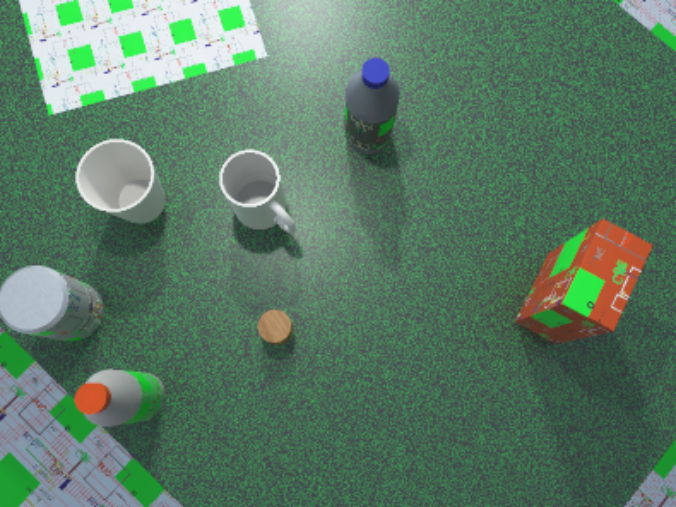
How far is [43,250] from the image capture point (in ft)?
2.615

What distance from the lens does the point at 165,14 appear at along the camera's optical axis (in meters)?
0.870

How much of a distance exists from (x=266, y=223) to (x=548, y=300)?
1.160 ft

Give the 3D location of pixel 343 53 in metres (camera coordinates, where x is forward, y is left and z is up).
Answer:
(0.859, -0.009, 0.274)

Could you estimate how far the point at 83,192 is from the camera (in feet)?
2.340

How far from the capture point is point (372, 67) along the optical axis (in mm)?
676

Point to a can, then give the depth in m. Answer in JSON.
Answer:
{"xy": [50, 304], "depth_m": 0.672}

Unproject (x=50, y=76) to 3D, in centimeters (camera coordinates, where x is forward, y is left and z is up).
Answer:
(84.9, 37.9, 23.4)

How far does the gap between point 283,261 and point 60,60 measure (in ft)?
1.329

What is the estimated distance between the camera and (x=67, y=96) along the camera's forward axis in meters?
0.843

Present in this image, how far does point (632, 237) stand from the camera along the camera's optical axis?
2.061ft

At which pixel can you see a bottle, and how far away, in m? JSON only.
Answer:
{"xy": [120, 398], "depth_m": 0.631}

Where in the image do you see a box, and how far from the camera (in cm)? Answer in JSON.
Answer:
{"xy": [584, 285], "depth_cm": 61.7}

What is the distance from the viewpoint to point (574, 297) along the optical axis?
614mm

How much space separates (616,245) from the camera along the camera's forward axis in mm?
626

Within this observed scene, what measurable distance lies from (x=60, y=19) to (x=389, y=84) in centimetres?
48.0
